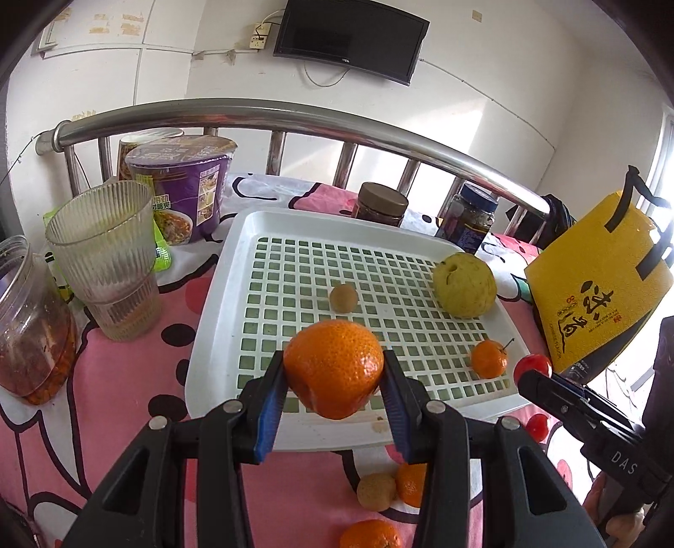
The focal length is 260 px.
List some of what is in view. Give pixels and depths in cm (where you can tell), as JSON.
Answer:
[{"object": "glass", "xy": [107, 257]}, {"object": "tray", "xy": [210, 337], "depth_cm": 15.3}, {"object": "bag", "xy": [598, 278]}, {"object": "tangerine", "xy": [488, 358], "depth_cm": 19.9}, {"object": "longan", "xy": [343, 298], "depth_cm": 22.0}, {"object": "pear", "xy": [464, 285], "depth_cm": 23.2}]

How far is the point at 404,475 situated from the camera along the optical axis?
0.13 metres

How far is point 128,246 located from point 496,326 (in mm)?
353

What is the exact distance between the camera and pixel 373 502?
0.384 feet

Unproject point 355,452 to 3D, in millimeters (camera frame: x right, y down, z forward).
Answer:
(15, 113, 155)

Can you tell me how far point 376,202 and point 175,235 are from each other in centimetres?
24.6

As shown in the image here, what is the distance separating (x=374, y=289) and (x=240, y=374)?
0.16m

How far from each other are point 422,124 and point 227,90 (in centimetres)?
115.5

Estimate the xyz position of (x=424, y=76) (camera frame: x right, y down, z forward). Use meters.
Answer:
(0.526, -1.228, 1.039)

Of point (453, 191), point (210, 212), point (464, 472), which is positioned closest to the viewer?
point (464, 472)

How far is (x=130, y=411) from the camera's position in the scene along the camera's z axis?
0.409ft

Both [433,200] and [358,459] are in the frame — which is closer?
[358,459]

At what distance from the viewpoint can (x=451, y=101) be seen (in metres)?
1.14

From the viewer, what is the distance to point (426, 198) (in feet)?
5.35

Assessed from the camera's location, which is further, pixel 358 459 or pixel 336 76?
pixel 336 76

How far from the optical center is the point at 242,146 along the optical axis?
1272 millimetres

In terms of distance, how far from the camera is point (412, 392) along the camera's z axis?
8.4cm

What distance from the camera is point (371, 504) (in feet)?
0.38
